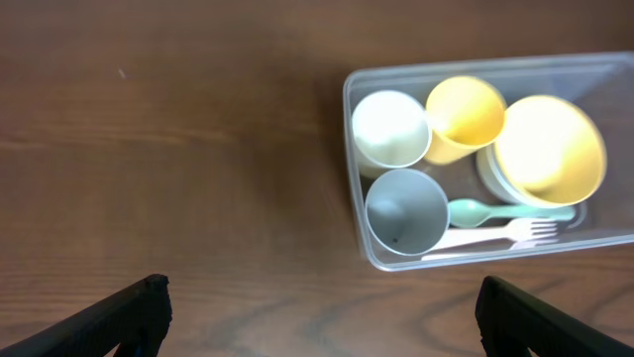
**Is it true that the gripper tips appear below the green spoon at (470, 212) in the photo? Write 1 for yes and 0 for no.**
1.

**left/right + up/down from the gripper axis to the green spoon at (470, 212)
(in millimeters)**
174 mm to the right, 125 mm down.

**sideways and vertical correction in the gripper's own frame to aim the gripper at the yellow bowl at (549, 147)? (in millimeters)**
262 mm to the right, 55 mm down.

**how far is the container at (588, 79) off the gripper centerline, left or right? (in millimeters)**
294 mm to the right.

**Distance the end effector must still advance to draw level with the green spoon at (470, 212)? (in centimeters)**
~24.5 cm.

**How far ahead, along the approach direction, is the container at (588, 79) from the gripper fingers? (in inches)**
~11.4 in.

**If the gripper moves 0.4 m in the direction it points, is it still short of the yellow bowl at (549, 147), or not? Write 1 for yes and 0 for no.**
0

